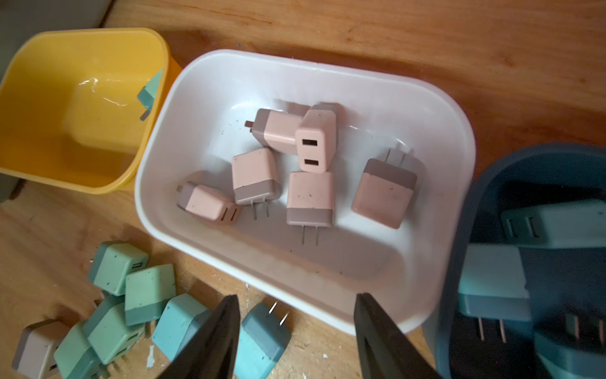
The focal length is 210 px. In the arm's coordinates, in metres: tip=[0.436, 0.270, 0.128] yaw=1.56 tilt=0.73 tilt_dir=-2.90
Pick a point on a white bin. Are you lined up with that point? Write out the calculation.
White bin: at (396, 112)
Going straight down, the gripper lands at: (323, 272)
Error right in the image ≈ 0.067 m
Error up in the image ≈ 0.122 m
Image right, in the arm's axes = (cos(yaw), sin(yaw)) = (cos(1.56), sin(1.56)) = (0.011, 1.000)
Image up, in the arm's axes = (-sin(yaw), cos(yaw)) = (-1.000, 0.011)
Move = error right × image right + error up × image up = 0.067 × (0.011, 1.000) + 0.122 × (-1.000, 0.011) = (-0.121, 0.068) m
New position = tip + move = (0.436, 0.270) + (-0.121, 0.068) = (0.315, 0.338) m
Distance to move = √((-0.121)² + 0.068²) = 0.139 m
Lined up (within 0.02 m)? 0.139 ≥ 0.02, so no
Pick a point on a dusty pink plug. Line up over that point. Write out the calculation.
Dusty pink plug: at (200, 200)
Going straight down, the gripper lands at: (323, 272)
Error right in the image ≈ -0.105 m
Error up in the image ≈ 0.058 m
Image right, in the arm's axes = (cos(yaw), sin(yaw)) = (cos(1.56), sin(1.56)) = (0.011, 1.000)
Image up, in the arm's axes = (-sin(yaw), cos(yaw)) = (-1.000, 0.011)
Move = error right × image right + error up × image up = -0.105 × (0.011, 1.000) + 0.058 × (-1.000, 0.011) = (-0.059, -0.104) m
New position = tip + move = (0.436, 0.270) + (-0.059, -0.104) = (0.377, 0.166) m
Distance to move = √((-0.059)² + (-0.104)²) = 0.120 m
Lined up already (within 0.02 m)? 0.120 ≥ 0.02, so no
